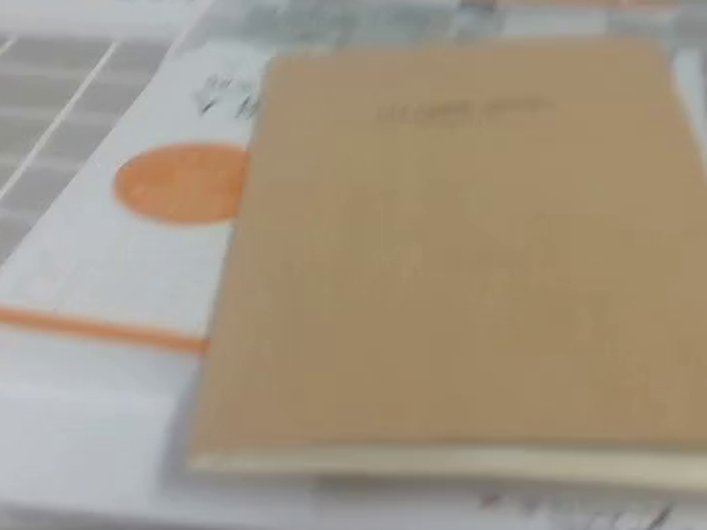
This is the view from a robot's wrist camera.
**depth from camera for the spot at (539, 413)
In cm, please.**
I'd say 28.3 centimeters.

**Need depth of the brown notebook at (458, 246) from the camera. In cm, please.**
Close to 34.0 centimeters.

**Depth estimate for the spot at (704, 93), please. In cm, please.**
The spot at (704, 93) sits about 48.6 centimeters away.

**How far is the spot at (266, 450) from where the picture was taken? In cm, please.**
Approximately 28.2 centimeters.

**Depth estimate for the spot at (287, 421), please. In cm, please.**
It's 28.7 centimeters away.

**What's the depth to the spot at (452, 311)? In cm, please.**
The depth is 31.6 centimeters.

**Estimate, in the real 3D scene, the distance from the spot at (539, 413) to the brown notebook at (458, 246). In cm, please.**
~7.1 centimeters

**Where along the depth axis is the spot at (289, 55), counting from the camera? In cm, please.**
Its depth is about 45.2 centimeters.

